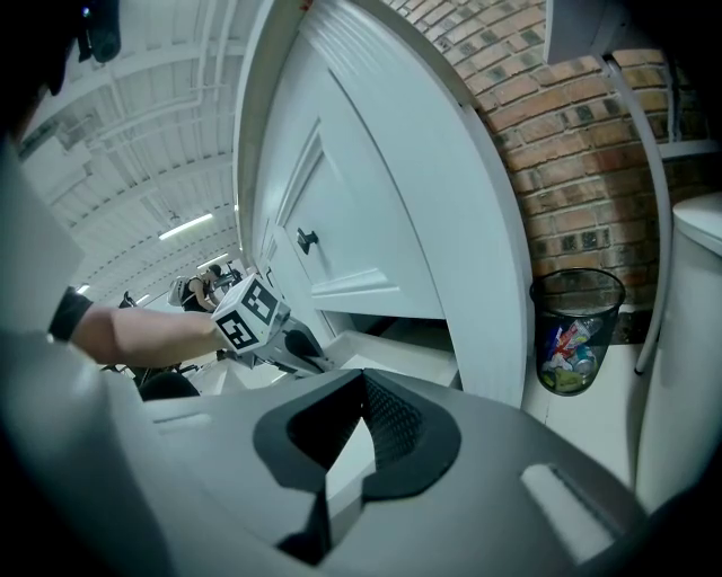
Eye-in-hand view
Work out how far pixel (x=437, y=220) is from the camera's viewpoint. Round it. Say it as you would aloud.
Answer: Nine centimetres
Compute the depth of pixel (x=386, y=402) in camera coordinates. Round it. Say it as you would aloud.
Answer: Eight centimetres
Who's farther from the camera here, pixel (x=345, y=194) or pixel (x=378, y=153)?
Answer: Pixel (x=345, y=194)
